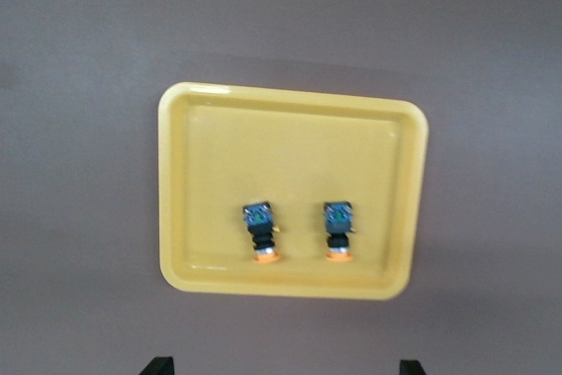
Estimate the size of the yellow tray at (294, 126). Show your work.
Real span ~ 33.5 cm
Edge pixels: (159, 185), (419, 200)
Span in the image = sqrt((419 - 159)**2 + (200 - 185)**2) = 260 px
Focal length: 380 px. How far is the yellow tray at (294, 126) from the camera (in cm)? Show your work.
Distance from the camera = focal length * real span / span in the image = 380 * 33.5 / 260 = 49.0 cm
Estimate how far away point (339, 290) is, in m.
0.525
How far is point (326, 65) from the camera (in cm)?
48.3
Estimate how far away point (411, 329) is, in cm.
56.6
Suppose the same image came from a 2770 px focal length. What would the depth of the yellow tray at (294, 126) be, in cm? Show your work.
Distance from the camera = focal length * real span / span in the image = 2770 * 33.5 / 260 = 356.9 cm
